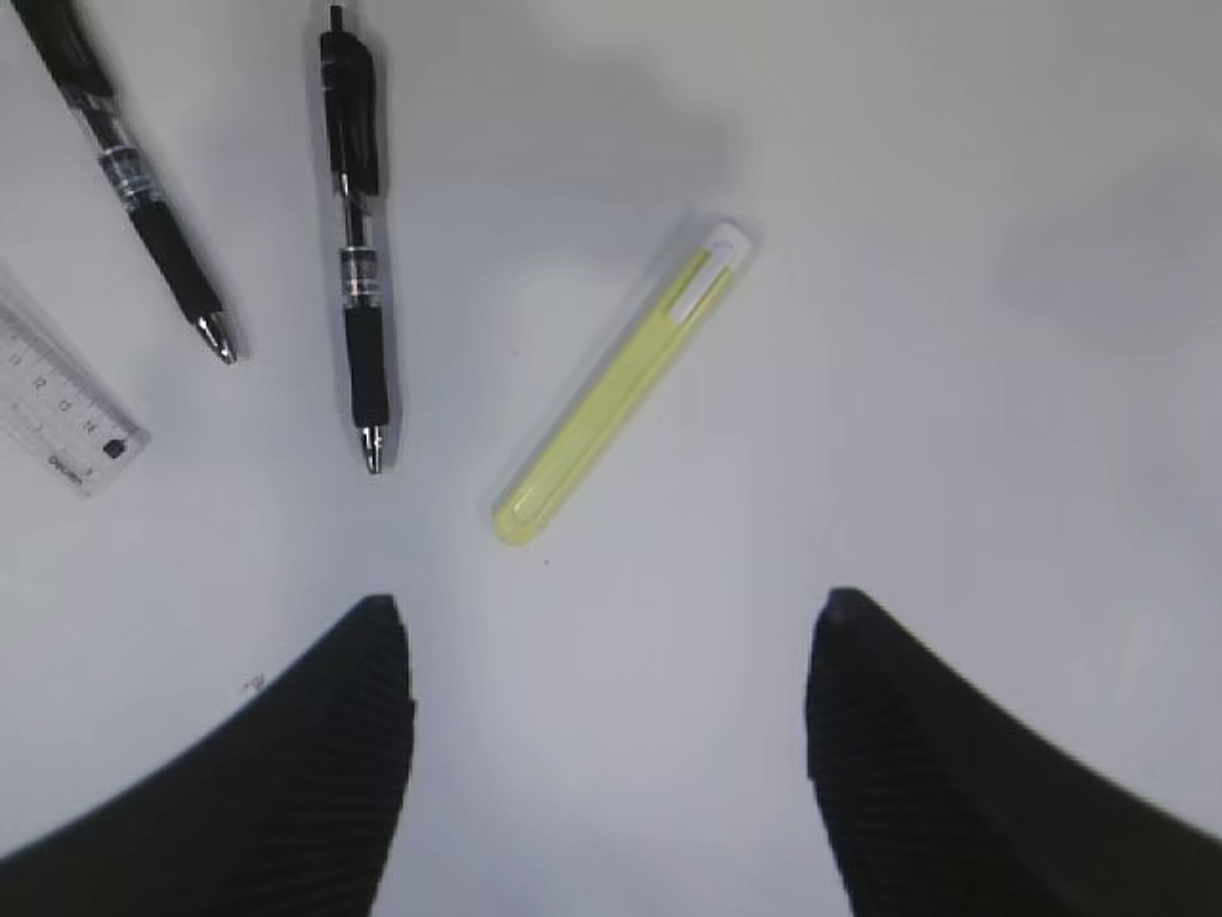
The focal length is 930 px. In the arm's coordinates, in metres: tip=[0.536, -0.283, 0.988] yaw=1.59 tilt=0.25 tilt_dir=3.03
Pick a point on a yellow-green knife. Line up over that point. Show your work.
Yellow-green knife: pixel (623, 381)
Spot straight below the gripper: (574, 396)
Offset right in the picture ~ 0.016 m
Offset up in the picture ~ 0.006 m
Picture right, in the arm's axes = (cos(yaw), sin(yaw)) = (cos(1.59), sin(1.59)) = (-0.019, 1.000)
Picture up, in the arm's axes = (-sin(yaw), cos(yaw)) = (-1.000, -0.019)
Move = offset right * picture right + offset up * picture up = 0.016 * (-0.019, 1.000) + 0.006 * (-1.000, -0.019) = (-0.006, 0.016) m
Goal = tip + move = (0.536, -0.283) + (-0.006, 0.016) = (0.530, -0.267) m
Distance to move = sqrt((-0.006)**2 + 0.016**2) = 0.017 m
Lined up to begin with (within 0.02 m)? 0.017 < 0.02, so yes
